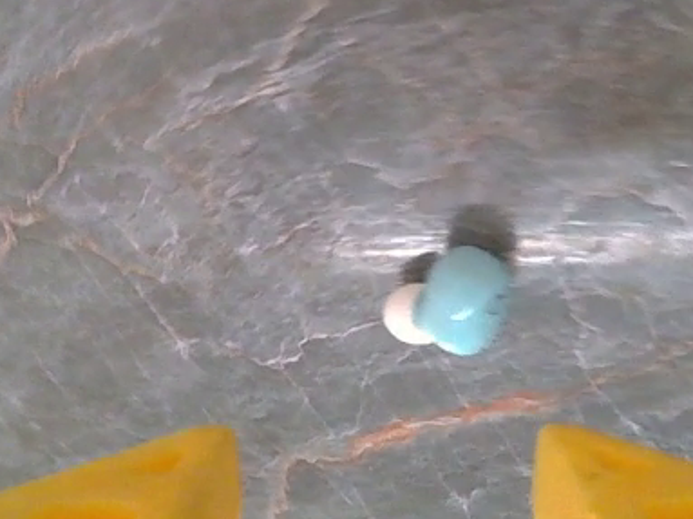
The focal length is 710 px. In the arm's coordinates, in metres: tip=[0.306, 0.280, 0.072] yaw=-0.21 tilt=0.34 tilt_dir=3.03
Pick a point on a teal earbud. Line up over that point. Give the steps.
Teal earbud: pixel (460, 301)
Going straight down, the gripper lands at: (464, 278)
Gap right in the image ≈ 0.001 m
Gap up in the image ≈ -0.004 m
Image right, in the arm's axes = (cos(yaw), sin(yaw)) = (cos(-0.21), sin(-0.21)) = (0.978, -0.208)
Image up, in the arm's axes = (-sin(yaw), cos(yaw)) = (0.208, 0.978)
Move = gap right × image right + gap up × image up = 0.001 × (0.978, -0.208) + (-0.004) × (0.208, 0.978) = (0.000, -0.004) m
New position = tip + move = (0.306, 0.280) + (0.000, -0.004) = (0.306, 0.276) m
Distance to move = √(0.000² + (-0.004)²) = 0.004 m
Lined up before the move (within 0.02 m)? 0.004 < 0.02, so yes
